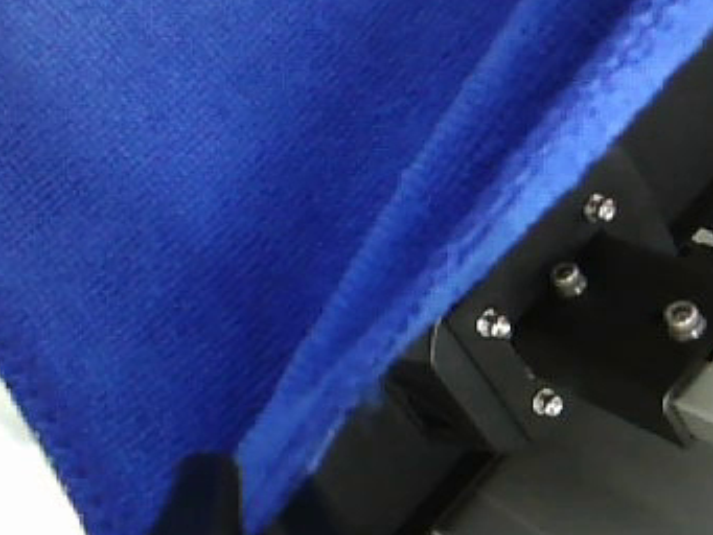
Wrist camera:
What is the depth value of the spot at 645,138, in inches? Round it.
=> 16
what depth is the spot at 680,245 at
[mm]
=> 450
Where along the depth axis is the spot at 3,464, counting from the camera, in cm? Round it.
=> 47
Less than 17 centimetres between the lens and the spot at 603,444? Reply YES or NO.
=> NO.
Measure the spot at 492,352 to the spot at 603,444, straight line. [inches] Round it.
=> 5
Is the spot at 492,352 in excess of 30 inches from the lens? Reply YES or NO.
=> NO.
